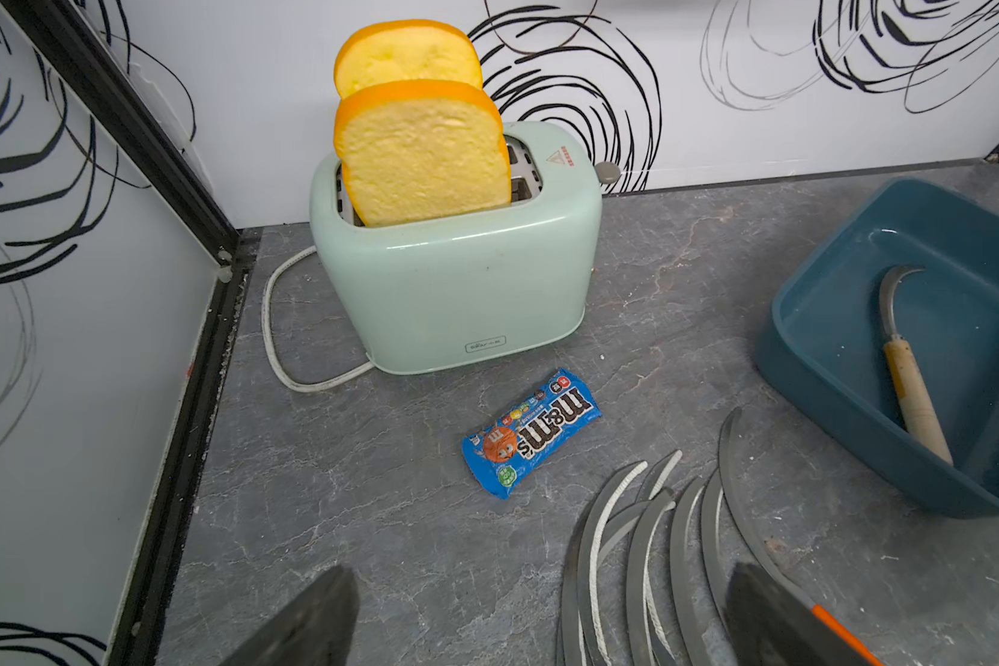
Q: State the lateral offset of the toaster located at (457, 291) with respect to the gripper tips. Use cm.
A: Left: 6.4 cm.
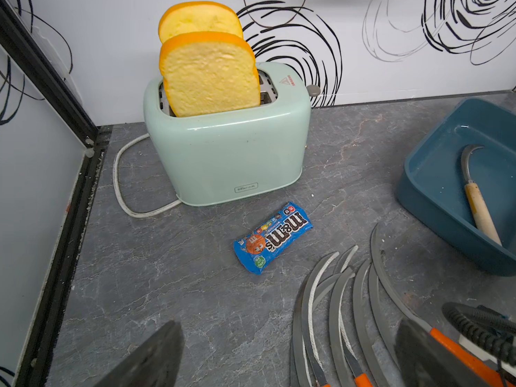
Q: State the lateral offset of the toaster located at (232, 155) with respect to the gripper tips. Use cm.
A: Left: 7.7 cm.
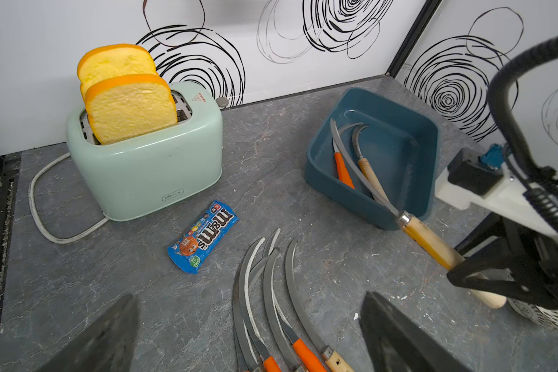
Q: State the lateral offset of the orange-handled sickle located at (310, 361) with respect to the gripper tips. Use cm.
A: Right: 8.3 cm.
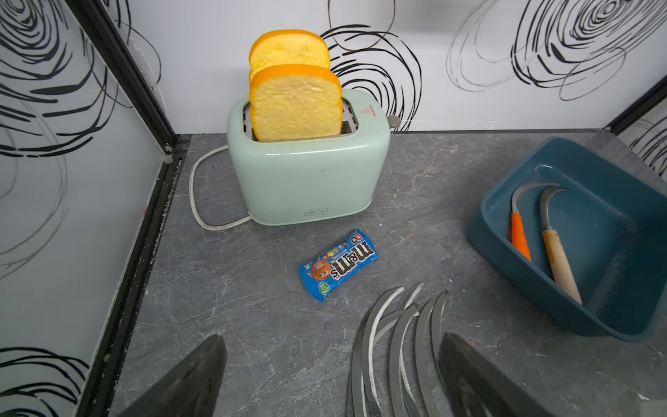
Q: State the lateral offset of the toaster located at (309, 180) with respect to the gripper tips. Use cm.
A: Left: 3.0 cm.
